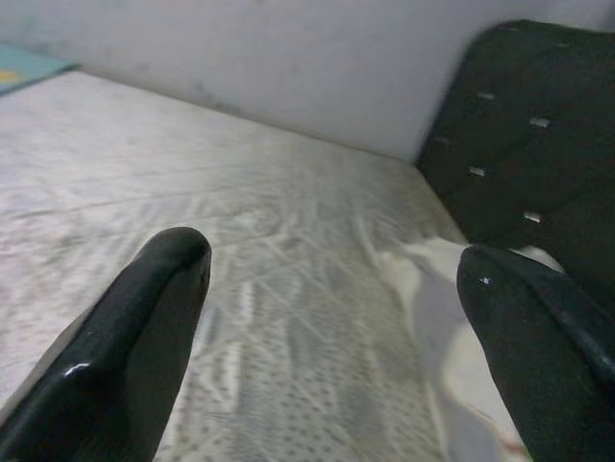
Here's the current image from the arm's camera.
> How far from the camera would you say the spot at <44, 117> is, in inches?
37.0
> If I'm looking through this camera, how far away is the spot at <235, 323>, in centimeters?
58.4
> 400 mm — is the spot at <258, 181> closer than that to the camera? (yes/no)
no
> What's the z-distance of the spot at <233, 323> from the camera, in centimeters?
58.2
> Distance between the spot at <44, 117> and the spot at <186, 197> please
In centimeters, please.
44.4
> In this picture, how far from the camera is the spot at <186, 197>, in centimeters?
83.0
